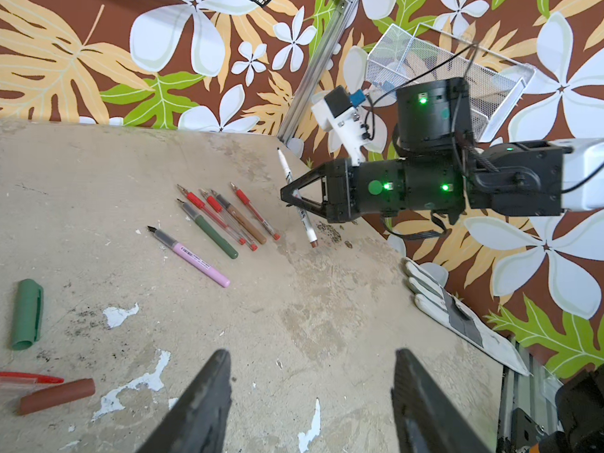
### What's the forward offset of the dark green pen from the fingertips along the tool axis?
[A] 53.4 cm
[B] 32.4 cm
B

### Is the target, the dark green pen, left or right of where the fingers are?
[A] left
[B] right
A

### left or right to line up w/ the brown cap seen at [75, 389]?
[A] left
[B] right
A

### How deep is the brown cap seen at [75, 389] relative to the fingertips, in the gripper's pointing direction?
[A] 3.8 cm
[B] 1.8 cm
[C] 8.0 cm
C

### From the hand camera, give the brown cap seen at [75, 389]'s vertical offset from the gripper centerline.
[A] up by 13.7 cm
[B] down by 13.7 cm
B

